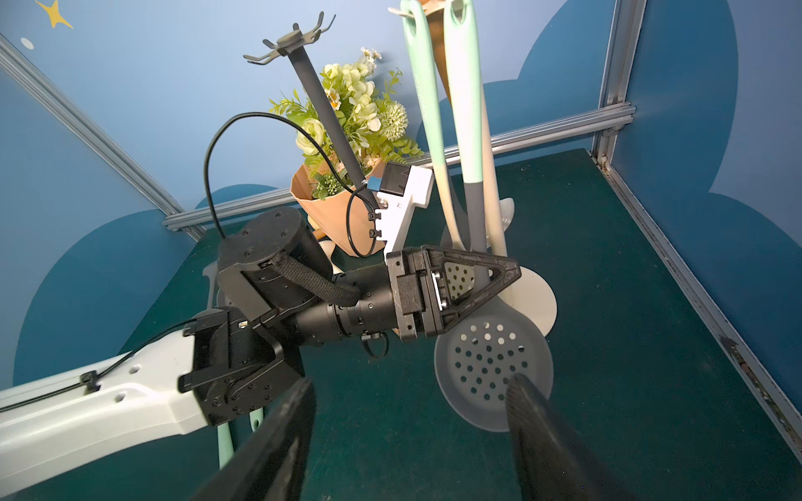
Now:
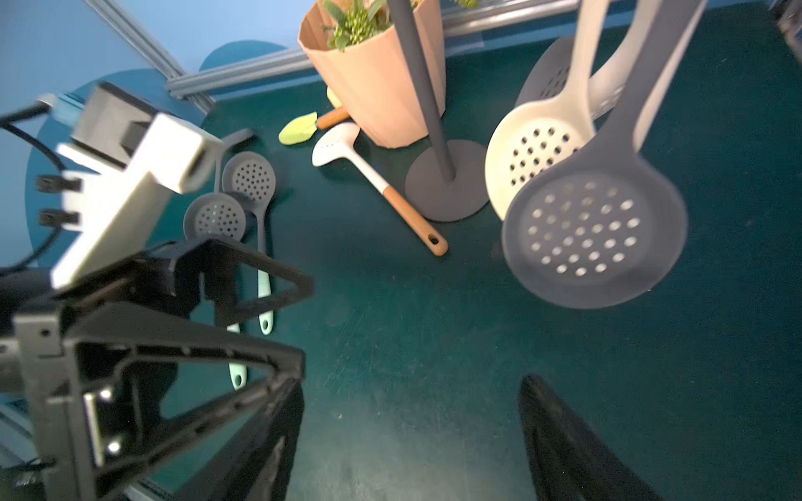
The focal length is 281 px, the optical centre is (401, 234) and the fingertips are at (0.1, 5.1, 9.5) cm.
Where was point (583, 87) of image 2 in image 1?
[457, 236]
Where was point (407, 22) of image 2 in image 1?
[362, 183]
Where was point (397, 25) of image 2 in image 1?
[356, 185]
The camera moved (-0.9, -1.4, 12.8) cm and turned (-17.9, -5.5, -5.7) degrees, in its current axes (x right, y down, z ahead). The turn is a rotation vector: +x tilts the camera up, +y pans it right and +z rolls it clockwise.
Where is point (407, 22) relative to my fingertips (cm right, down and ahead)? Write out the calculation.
Same point in image 1: (362, 183)
Lens distortion: small, but non-square pixels can throw off triangulation
Depth by eye ≈ 24.0 cm
Right of the camera ≈ 0.5 cm
Down from the camera ≈ -16.9 cm
From the fingertips = (right, down, depth) − fingertips = (0.5, -16.9, 24.0) − (0.1, 5.1, 9.5) = (0.4, -22.0, 14.5) cm
Between the fingers? no
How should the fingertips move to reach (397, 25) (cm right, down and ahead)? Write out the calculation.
Same point in image 1: (356, 185)
Lens distortion: small, but non-square pixels can throw off triangulation
Depth by eye ≈ 24.3 cm
Right of the camera ≈ -0.4 cm
Down from the camera ≈ -16.9 cm
From the fingertips = (right, down, depth) − fingertips = (-0.4, -16.9, 24.3) − (0.1, 5.1, 9.5) = (-0.5, -22.0, 14.8) cm
Between the fingers? no
